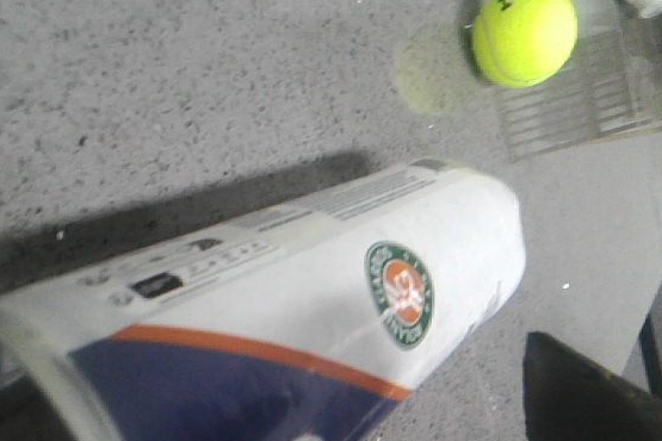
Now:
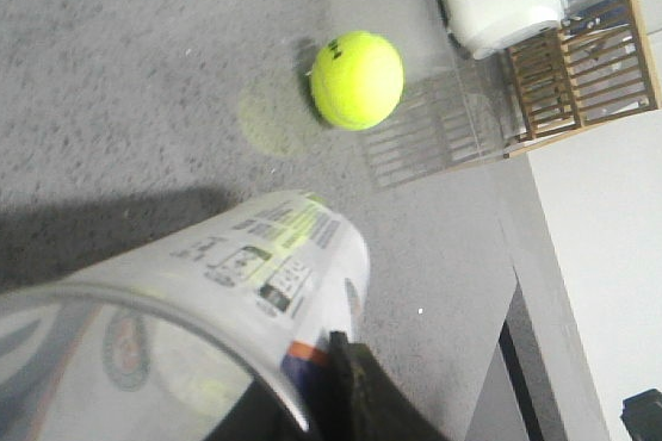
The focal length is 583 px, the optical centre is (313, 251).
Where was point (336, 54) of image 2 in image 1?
[506, 5]
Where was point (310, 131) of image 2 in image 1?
[467, 88]
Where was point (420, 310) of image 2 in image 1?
[565, 285]
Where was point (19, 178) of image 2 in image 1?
[213, 118]
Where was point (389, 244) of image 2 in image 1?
[538, 213]
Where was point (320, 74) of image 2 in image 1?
[484, 27]
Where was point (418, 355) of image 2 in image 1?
[560, 332]
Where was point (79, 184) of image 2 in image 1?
[261, 128]
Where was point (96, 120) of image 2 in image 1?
[277, 67]
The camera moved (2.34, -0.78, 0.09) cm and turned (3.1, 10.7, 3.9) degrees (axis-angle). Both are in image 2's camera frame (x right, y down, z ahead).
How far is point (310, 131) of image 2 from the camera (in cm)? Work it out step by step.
In image 1: (467, 88)
Lens distortion: small
With the camera's turn undone = (467, 88) rotated by (-3.1, -10.7, -3.9) degrees = (344, 120)
Parallax in x = 344 - 310 = 34 px
Pixels from centre = 344 - 313 = 31 px
Depth = (focal length · move right - pixels from centre · move ahead) / parallax = (583 · 2.34 - 31 · 0.09) / 34 = (1364.22 - 2.79) / 34 = 1361.43 / 34 = 40.0 cm
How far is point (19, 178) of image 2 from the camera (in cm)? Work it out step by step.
In image 1: (213, 118)
Lens distortion: small
With the camera's turn undone = (213, 118) rotated by (-3.1, -10.7, -3.9) degrees = (89, 156)
Parallax in x = 89 - 19 = 70 px
Pixels from centre = 89 - 313 = -224 px
Depth = (focal length · move right - pixels from centre · move ahead) / parallax = (583 · 2.34 - (-224) · 0.09) / 70 = (1364.22 - (-20.16)) / 70 = 1384.38 / 70 = 19.8 cm
